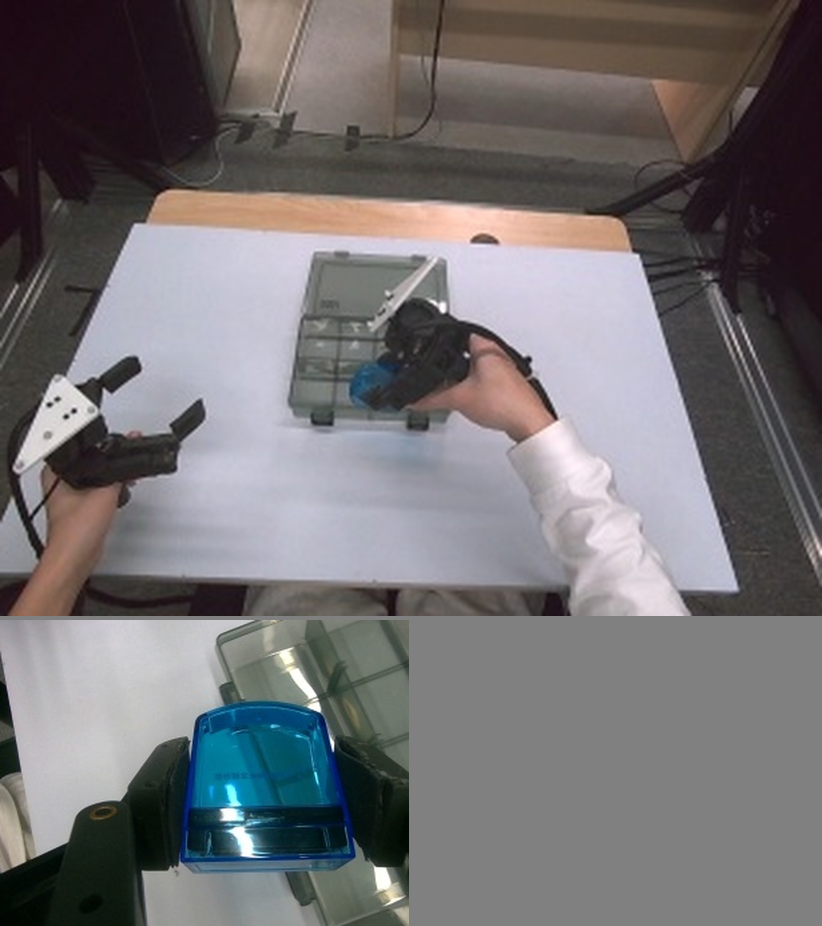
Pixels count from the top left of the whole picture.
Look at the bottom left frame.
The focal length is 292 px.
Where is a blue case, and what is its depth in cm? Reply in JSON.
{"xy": [265, 786], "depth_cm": 8.9}
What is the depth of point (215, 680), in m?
0.22
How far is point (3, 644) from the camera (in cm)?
26.0
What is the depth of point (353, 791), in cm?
8.7
